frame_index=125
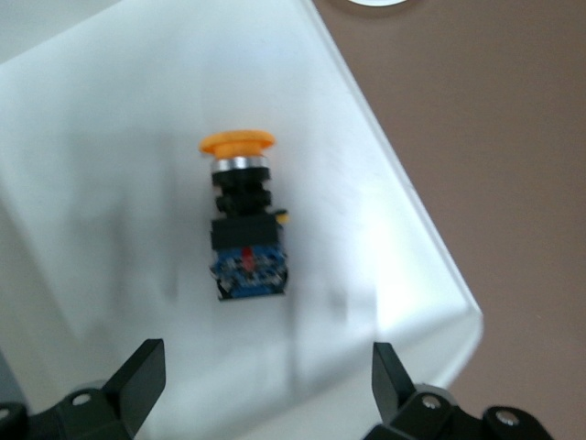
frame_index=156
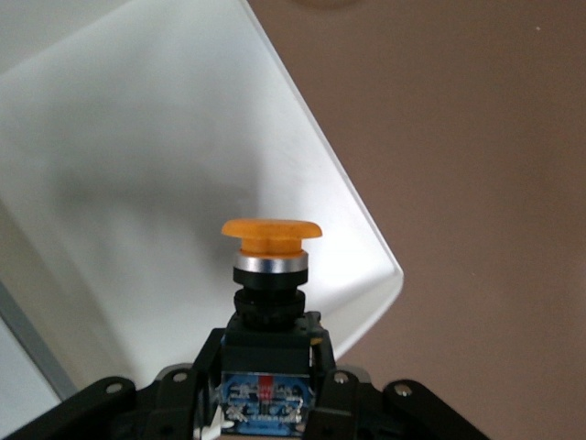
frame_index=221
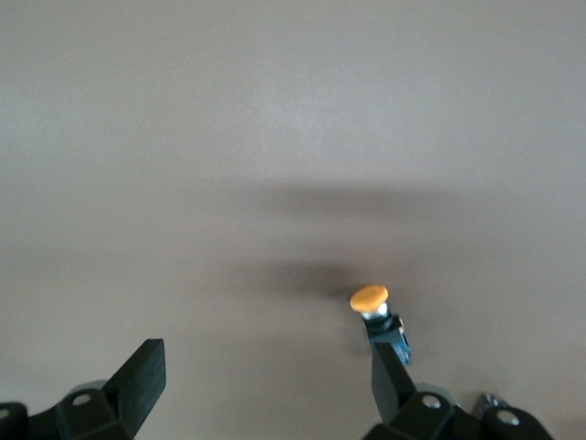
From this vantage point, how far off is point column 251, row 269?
About 0.380m
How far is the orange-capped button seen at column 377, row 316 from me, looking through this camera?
About 0.342m
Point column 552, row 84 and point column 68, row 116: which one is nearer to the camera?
Point column 552, row 84
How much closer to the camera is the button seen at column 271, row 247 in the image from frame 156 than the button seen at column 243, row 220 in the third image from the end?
0.037m
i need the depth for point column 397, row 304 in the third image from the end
About 0.212m
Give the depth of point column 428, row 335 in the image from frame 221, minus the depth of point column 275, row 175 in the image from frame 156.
0.114m
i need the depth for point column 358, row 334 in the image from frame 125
About 0.211m
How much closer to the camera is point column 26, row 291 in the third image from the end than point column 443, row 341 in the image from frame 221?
0.169m
